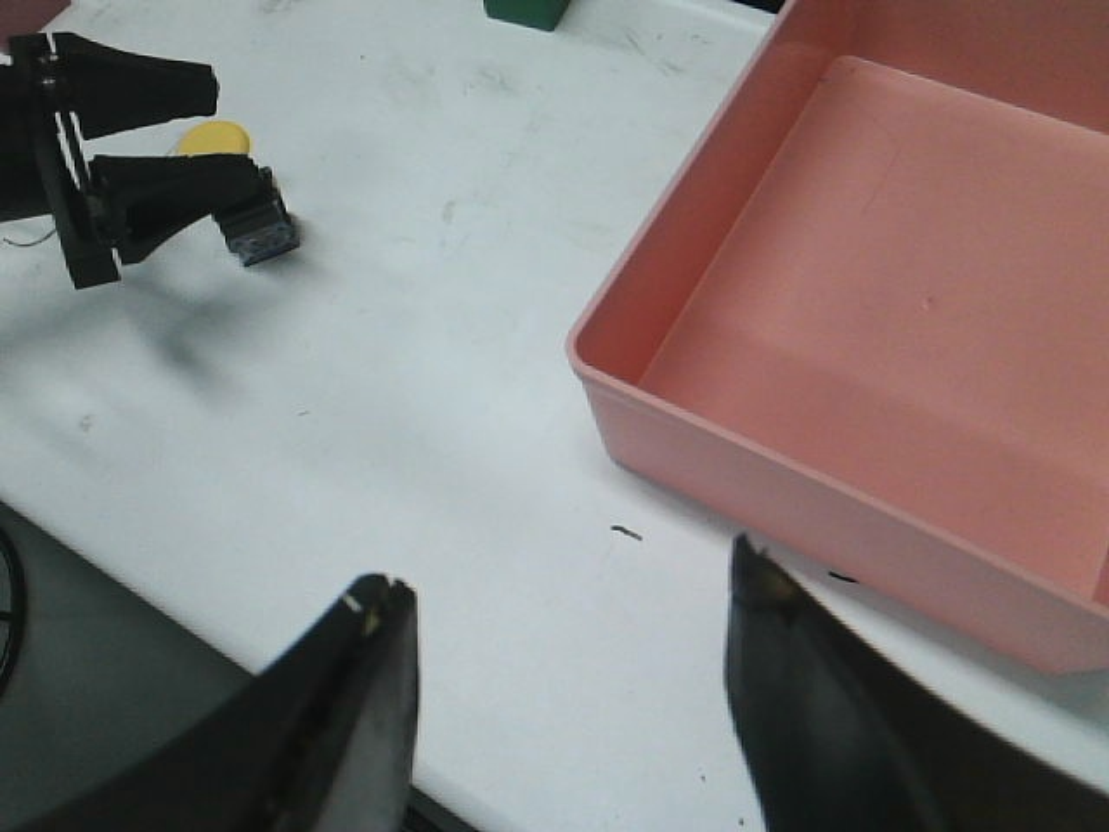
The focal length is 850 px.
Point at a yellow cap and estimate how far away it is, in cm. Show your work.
Location: (214, 137)
Endpoints: (180, 139), (248, 137)
Apparent size = sqrt((248 - 180)^2 + (139 - 137)^2) = 68 px
Actual size: about 3.4 cm
Depth = focal length * actual size / apparent size = 850 * 3.4 / 68 = 42.5 cm
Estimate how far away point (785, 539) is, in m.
0.375
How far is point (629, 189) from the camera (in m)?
0.490
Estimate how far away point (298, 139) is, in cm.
53.0
